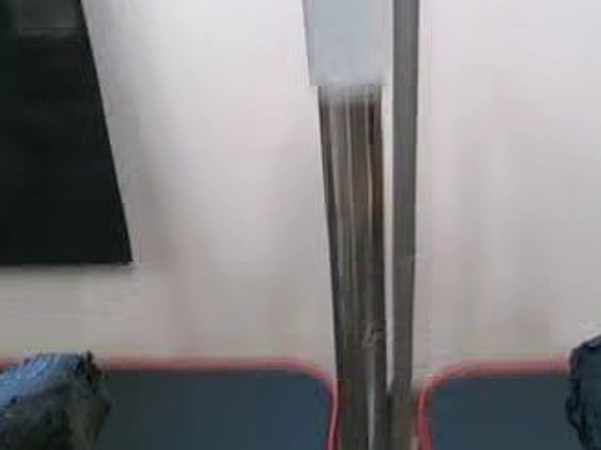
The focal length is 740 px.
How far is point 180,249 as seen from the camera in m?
0.893

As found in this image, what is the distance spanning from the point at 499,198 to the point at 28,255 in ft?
1.744

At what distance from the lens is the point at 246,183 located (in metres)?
0.829

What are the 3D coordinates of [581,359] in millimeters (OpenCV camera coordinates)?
(36, 17, 98)

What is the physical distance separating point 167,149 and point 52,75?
6.30 inches

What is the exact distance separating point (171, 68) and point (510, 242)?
435 millimetres

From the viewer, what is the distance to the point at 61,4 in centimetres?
62.7

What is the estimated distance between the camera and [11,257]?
2.722ft

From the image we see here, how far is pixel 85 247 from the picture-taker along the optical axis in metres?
0.821

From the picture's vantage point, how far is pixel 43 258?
83.3 centimetres

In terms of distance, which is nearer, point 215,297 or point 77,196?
point 77,196

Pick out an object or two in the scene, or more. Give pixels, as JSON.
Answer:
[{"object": "bare metal shaft", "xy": [358, 344]}]

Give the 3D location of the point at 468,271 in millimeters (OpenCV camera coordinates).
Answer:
(202, 57, 915)

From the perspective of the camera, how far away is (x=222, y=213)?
857 millimetres

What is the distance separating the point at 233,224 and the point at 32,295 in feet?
0.957

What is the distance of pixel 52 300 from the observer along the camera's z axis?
3.119ft
